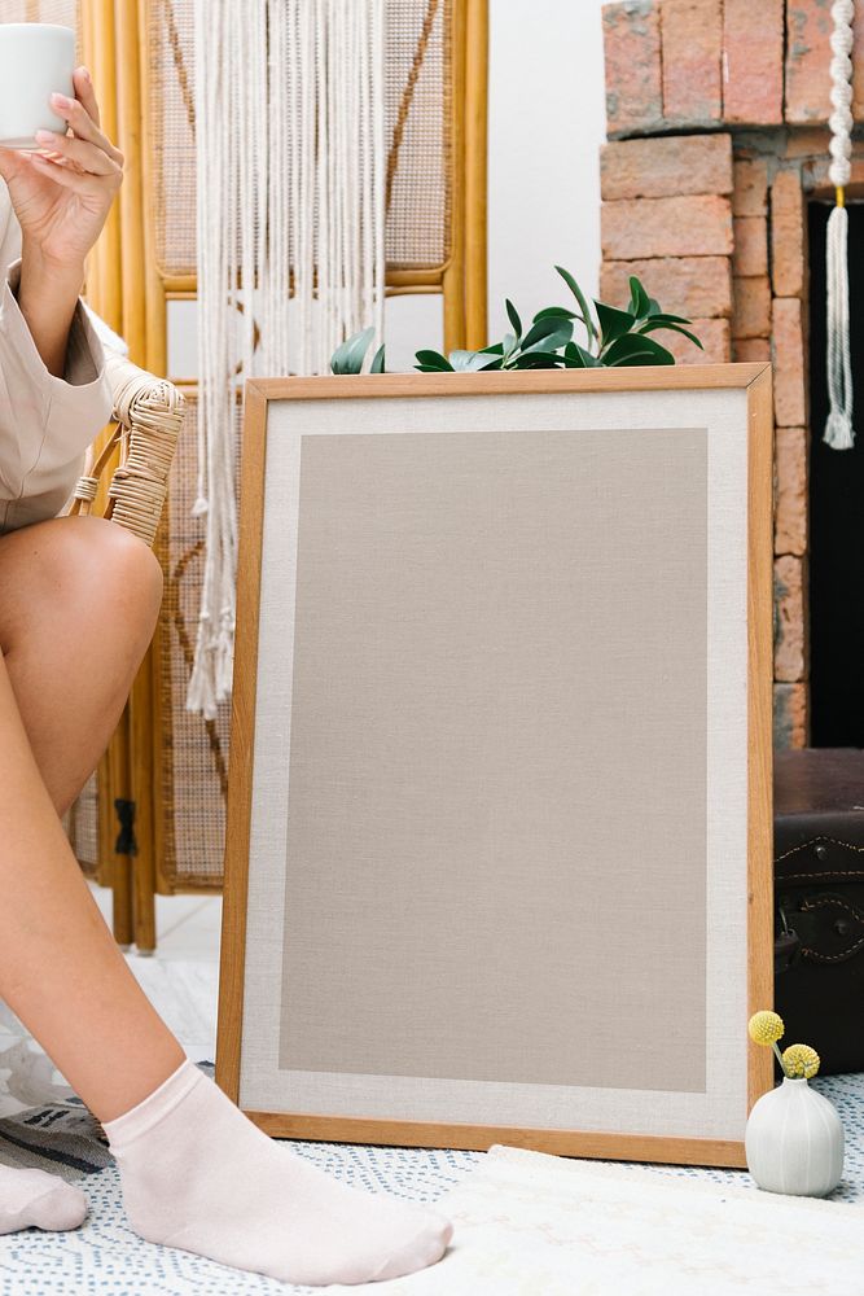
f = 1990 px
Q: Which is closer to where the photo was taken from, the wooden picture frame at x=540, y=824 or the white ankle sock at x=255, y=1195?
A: I'd say the white ankle sock.
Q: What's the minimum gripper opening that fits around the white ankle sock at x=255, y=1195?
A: It measures about 0.09m.
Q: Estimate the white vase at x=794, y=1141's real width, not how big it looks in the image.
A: I'd estimate 0.07m.
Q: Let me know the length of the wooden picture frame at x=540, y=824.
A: Maybe 0.59m.
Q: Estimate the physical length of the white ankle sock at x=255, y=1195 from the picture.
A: 0.23m.
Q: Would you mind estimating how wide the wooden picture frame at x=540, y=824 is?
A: Something like 0.41m.
